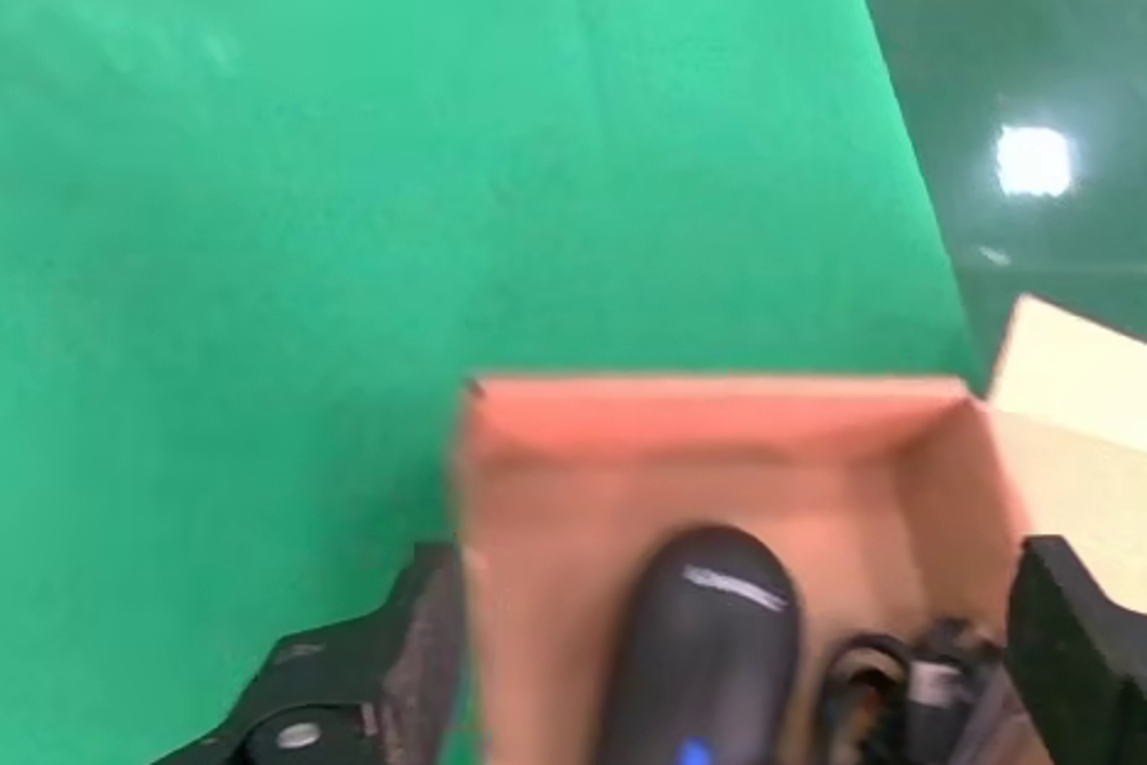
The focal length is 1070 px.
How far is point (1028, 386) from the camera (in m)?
0.383
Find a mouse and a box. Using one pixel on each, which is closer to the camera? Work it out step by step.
Mouse: pixel (709, 628), depth ≈ 31.1 cm
Box: pixel (888, 474), depth ≈ 38.0 cm
Comparison: 31.1 < 38.0
Answer: mouse
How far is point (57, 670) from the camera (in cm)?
28.0
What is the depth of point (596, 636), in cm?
32.6
